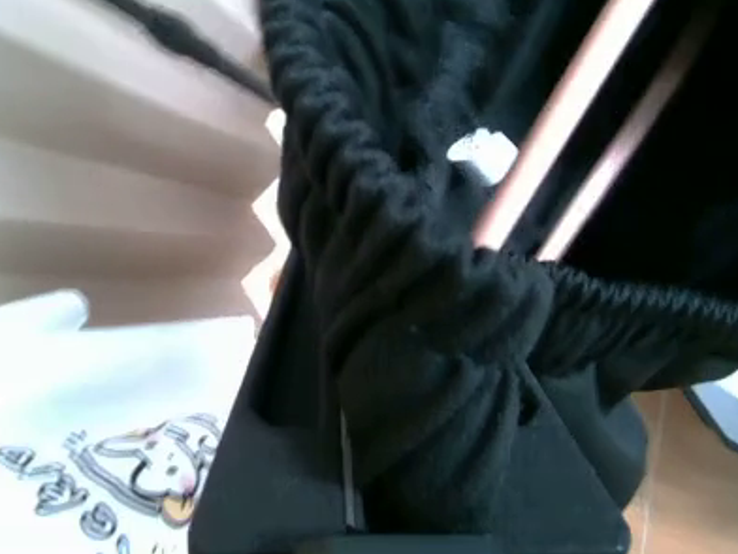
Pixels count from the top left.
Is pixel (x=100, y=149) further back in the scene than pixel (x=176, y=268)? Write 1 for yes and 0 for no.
0
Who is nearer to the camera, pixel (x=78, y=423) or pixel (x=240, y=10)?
pixel (x=78, y=423)
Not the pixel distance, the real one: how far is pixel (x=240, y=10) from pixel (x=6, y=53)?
roughly 54.1 cm
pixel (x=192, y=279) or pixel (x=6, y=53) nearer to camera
pixel (x=6, y=53)
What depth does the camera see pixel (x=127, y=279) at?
roughly 97.8 cm
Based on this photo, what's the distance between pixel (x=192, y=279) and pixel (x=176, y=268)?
roughly 8.6 cm
